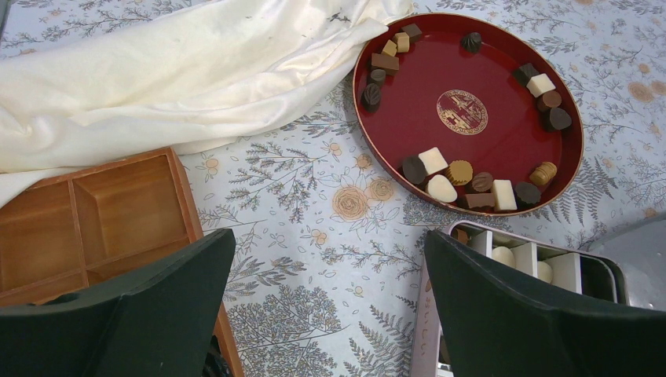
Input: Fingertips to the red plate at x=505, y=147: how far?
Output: The gap is 36.2 cm.
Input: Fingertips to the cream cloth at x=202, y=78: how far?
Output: The gap is 30.2 cm.
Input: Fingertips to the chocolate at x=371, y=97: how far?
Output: The gap is 29.7 cm.
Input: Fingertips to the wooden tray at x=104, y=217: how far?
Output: The gap is 28.6 cm.
